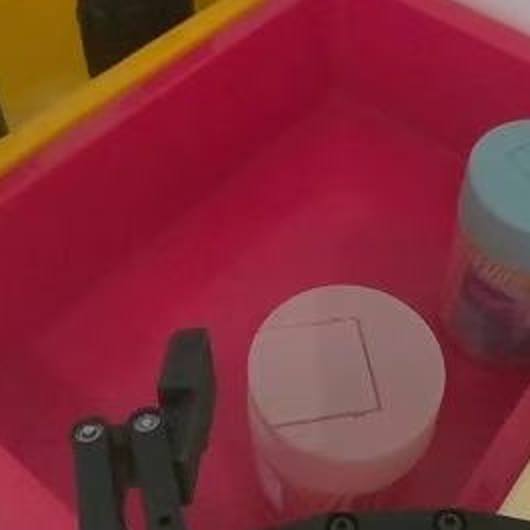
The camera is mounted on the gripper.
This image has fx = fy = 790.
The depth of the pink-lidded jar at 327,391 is 18.8 cm.
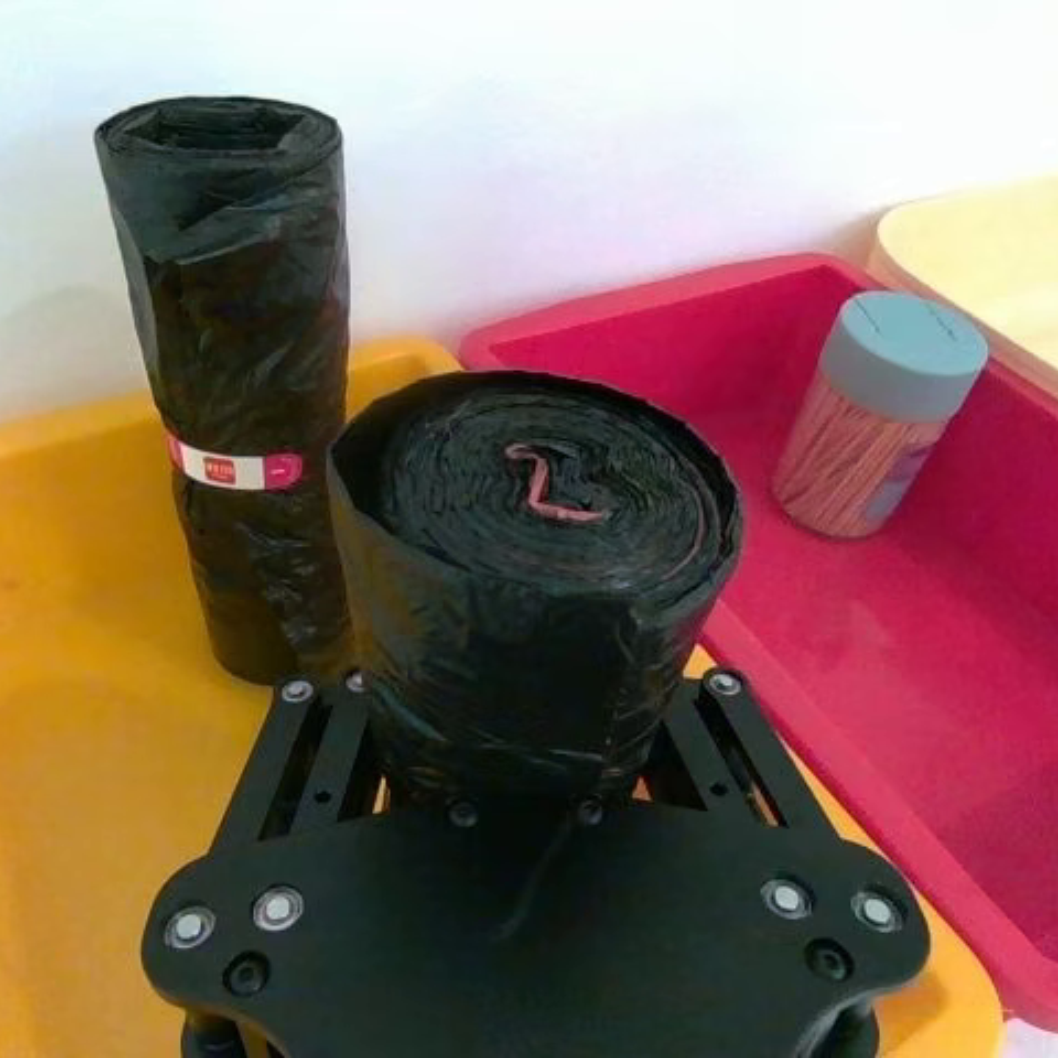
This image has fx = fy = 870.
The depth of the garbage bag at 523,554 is 10.3 cm.
